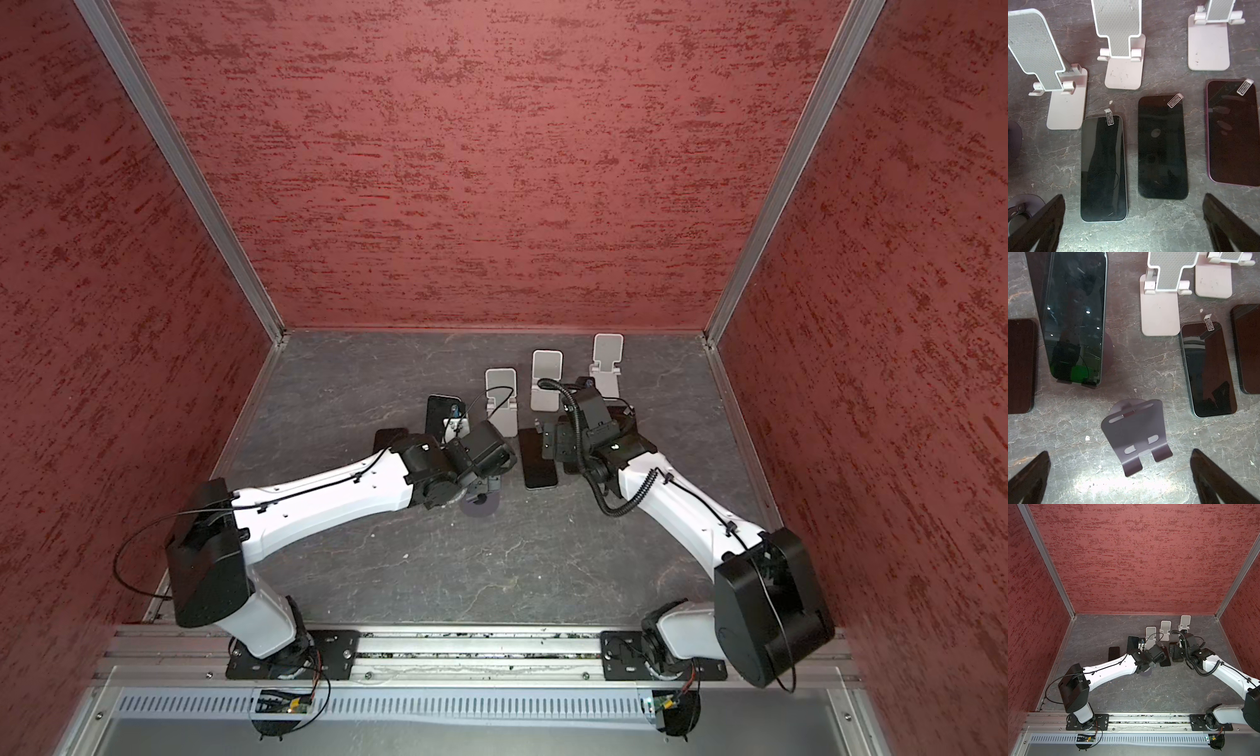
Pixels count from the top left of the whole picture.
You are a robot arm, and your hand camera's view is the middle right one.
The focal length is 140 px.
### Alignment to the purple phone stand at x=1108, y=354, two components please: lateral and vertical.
Move the gripper 1.7 cm to the left and 1.1 cm up.

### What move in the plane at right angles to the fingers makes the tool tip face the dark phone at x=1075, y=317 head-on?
Move 4.5 cm to the left and 7.3 cm up.

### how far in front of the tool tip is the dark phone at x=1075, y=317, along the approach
I'd say 9.6 cm.

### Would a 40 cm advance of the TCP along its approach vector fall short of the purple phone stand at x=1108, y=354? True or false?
false

